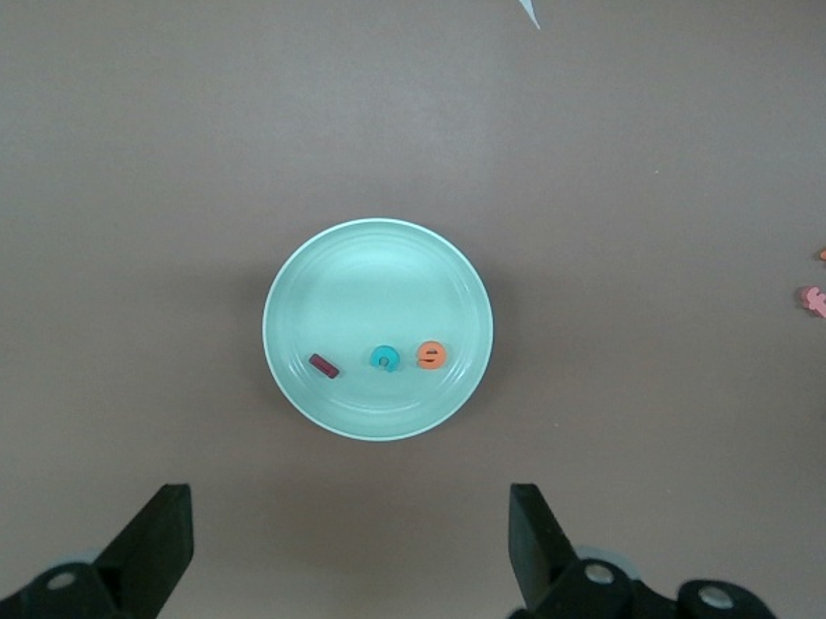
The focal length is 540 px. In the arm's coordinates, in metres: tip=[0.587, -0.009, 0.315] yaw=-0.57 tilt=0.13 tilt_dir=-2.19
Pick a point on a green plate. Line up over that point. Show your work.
Green plate: pixel (371, 285)
Spot straight below the gripper: (376, 283)
Offset right in the picture ≈ -0.005 m
Offset up in the picture ≈ -0.002 m
Picture right, in the arm's axes = (cos(yaw), sin(yaw)) = (cos(-0.57), sin(-0.57)) = (0.842, -0.540)
Picture up, in the arm's axes = (-sin(yaw), cos(yaw)) = (0.540, 0.842)
Move = offset right × picture right + offset up × picture up = -0.005 × (0.842, -0.540) + (-0.002) × (0.540, 0.842) = (-0.005, 0.001) m
New position = tip + move = (0.587, -0.009) + (-0.005, 0.001) = (0.582, -0.008) m
Length of the move = √((-0.005)² + 0.001²) = 0.005 m
Lined up before moving (within 0.02 m)? 0.005 < 0.02, so yes
